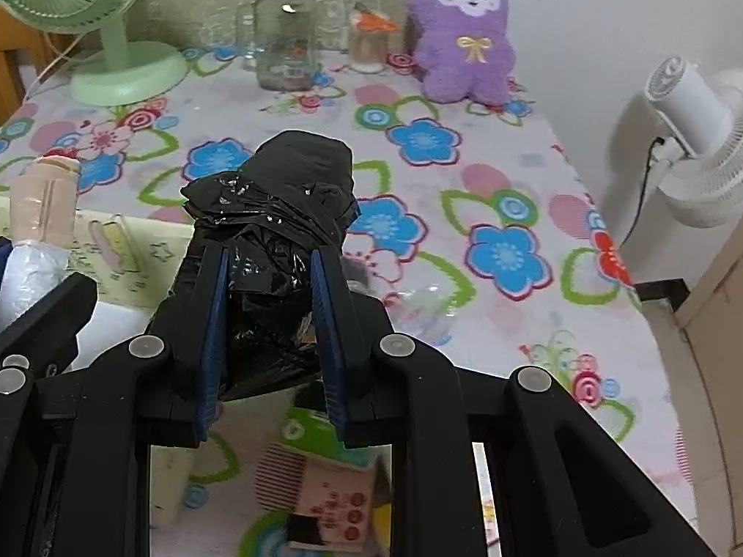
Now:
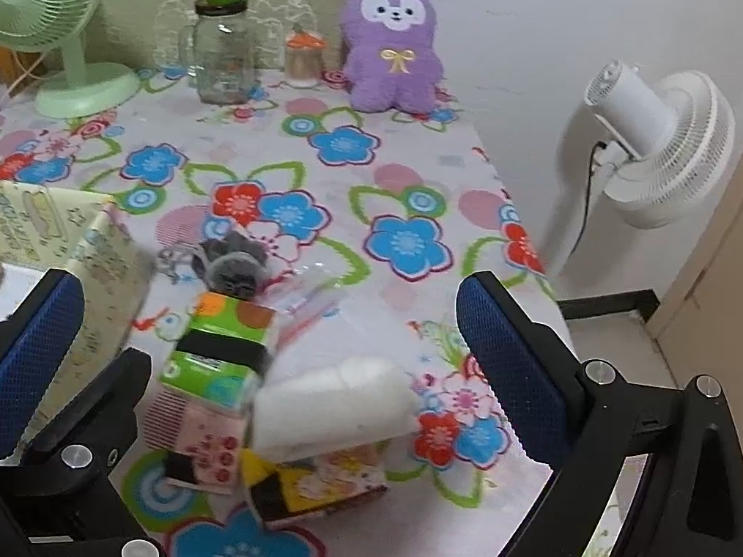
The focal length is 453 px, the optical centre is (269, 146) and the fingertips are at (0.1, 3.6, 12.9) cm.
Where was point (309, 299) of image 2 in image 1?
[426, 328]
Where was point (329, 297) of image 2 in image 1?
[443, 325]
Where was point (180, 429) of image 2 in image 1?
[301, 490]
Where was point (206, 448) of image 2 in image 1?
[332, 507]
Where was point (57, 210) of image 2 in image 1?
[136, 243]
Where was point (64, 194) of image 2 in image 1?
[143, 225]
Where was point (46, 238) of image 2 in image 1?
[119, 272]
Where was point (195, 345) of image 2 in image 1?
[316, 399]
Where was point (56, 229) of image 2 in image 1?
[132, 263]
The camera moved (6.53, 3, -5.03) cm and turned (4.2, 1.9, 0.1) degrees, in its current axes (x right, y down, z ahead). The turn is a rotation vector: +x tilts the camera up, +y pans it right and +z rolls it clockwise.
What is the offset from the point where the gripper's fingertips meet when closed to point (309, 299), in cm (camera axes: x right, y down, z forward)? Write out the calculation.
Same point in image 1: (426, 328)
Lens distortion: too large to triangulate
Estimated depth ≈ 31.0 cm
Right of the camera ≈ 2.9 cm
Down from the camera ≈ 11.0 cm
From the fingertips = (right, down, depth) - fingertips = (2.9, 11.0, 31.0) - (0.1, 3.6, 12.9) = (2.8, 7.4, 18.1) cm
Between the fingers? no
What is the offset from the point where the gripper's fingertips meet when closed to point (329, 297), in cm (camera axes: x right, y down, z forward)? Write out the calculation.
Same point in image 1: (443, 325)
Lens distortion: too large to triangulate
Estimated depth ≈ 31.5 cm
Right of the camera ≈ 4.4 cm
Down from the camera ≈ 11.1 cm
From the fingertips = (right, down, depth) - fingertips = (4.4, 11.1, 31.5) - (0.1, 3.6, 12.9) = (4.3, 7.5, 18.6) cm
Between the fingers? no
